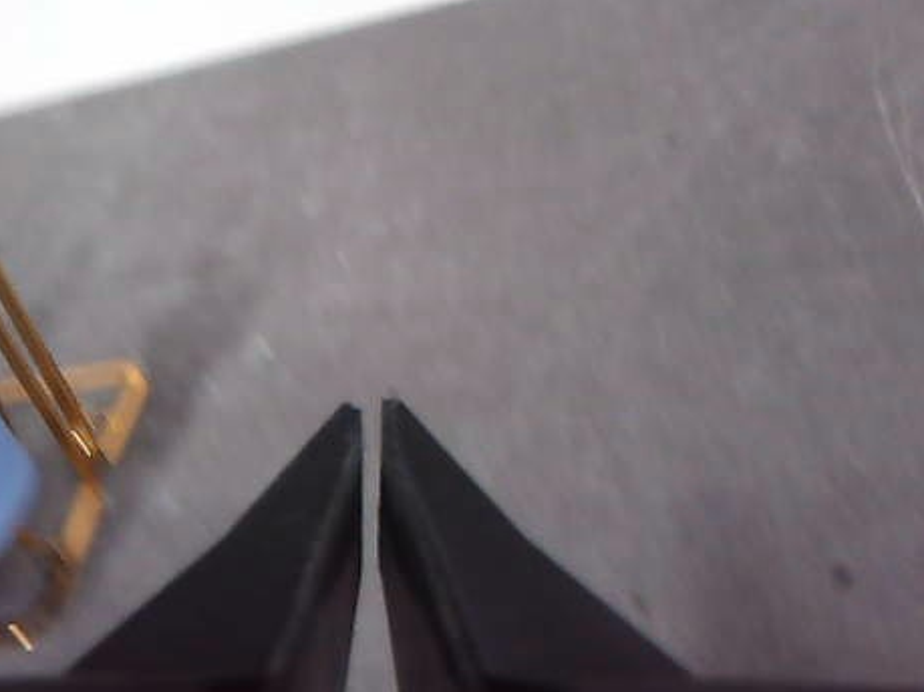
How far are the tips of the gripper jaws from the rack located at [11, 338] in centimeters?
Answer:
23.2 cm, roughly.
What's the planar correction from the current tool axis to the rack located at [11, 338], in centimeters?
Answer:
Move the gripper 12.5 cm left and 8.3 cm down.
